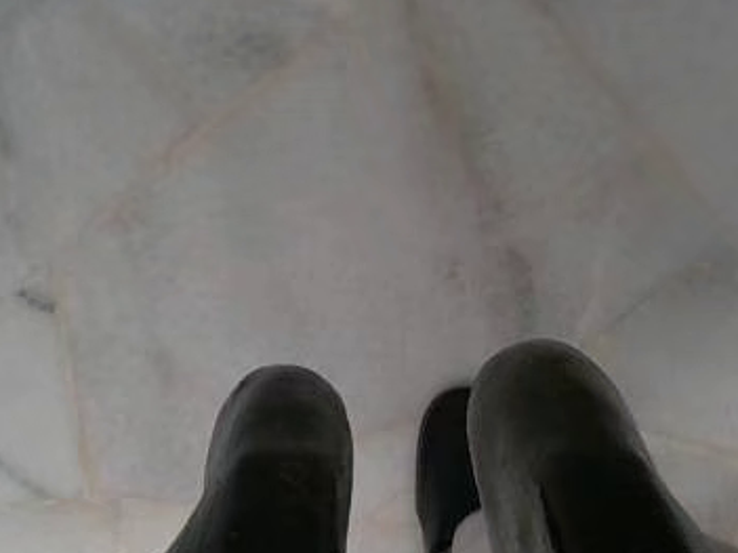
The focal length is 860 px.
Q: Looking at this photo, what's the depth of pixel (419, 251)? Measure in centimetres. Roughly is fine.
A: I'd say 65 cm.
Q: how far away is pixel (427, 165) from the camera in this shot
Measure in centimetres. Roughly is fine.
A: It's about 66 cm away.
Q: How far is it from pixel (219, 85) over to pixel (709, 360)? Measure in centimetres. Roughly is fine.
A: I get 42 cm.
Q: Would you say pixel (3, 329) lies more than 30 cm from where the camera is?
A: yes
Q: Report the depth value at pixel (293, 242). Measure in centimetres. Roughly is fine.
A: The camera is 66 cm from pixel (293, 242).
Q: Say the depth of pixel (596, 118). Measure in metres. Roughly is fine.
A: I'd estimate 0.66 m.
